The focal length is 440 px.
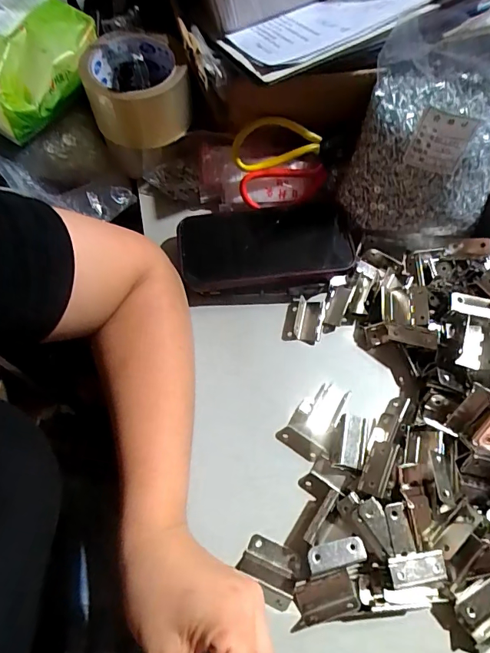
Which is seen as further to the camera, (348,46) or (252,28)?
(252,28)

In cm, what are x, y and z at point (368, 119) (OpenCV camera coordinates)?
(10.7, -17.9, 37.8)

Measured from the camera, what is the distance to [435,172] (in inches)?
14.21

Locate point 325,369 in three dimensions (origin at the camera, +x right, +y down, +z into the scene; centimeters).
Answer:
(7.1, 3.8, 38.5)

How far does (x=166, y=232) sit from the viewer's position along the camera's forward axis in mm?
441

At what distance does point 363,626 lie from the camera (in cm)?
30.8

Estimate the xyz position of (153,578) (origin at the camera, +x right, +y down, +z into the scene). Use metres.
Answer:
(-0.053, 0.147, 0.254)

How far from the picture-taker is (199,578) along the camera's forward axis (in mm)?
254

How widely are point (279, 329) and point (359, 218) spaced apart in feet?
0.44

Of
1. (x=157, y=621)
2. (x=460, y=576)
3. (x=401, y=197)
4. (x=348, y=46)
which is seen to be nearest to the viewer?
(x=157, y=621)

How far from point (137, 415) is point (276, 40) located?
12.73 inches

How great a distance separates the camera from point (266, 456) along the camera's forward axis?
1.169 feet

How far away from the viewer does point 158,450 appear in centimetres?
29.6

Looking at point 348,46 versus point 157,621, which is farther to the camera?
point 348,46

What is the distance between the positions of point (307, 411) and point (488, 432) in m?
0.14

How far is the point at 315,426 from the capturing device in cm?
36.3

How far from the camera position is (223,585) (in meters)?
0.25

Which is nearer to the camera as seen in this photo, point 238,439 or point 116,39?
point 238,439

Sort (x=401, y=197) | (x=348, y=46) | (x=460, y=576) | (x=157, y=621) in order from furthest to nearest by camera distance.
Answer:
(x=401, y=197)
(x=348, y=46)
(x=460, y=576)
(x=157, y=621)

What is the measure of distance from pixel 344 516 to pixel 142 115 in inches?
14.63

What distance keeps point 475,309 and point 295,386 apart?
0.16 meters

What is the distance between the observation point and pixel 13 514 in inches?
11.36

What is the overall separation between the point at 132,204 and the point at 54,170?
0.08 meters
